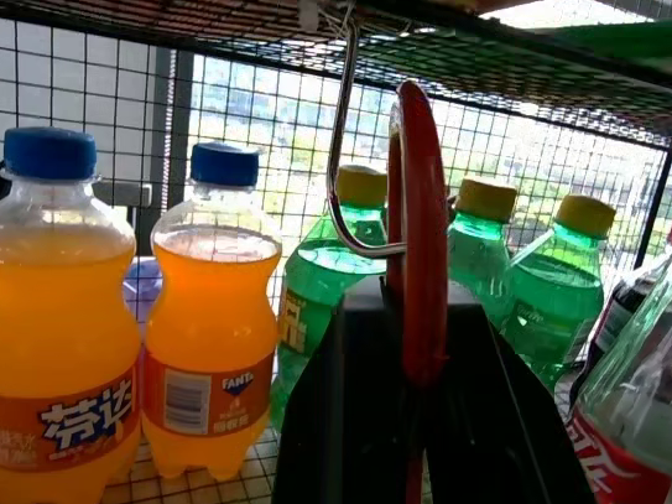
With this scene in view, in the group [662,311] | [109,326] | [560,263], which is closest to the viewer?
[662,311]

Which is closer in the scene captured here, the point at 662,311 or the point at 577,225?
the point at 662,311

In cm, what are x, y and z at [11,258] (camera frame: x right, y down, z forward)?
(-11.7, 0.2, 18.0)

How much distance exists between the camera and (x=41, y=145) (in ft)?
0.60

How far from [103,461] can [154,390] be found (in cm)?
3.6

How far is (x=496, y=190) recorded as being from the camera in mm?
254

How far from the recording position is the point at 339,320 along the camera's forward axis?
0.07 meters

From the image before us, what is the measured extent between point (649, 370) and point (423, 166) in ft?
0.43

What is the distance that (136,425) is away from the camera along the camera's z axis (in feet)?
0.78

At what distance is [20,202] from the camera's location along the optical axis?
0.617 feet

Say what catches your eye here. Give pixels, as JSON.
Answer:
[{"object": "hook", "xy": [334, 166]}]

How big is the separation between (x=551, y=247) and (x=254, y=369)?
0.601 ft

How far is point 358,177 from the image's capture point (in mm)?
236

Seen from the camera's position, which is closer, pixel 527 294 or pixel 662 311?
pixel 662 311

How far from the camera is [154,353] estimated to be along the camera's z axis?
227 mm

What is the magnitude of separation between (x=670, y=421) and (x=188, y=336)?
0.620 ft

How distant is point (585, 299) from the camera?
0.28m

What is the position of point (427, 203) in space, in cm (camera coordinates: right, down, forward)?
(1.1, -0.6, 6.1)
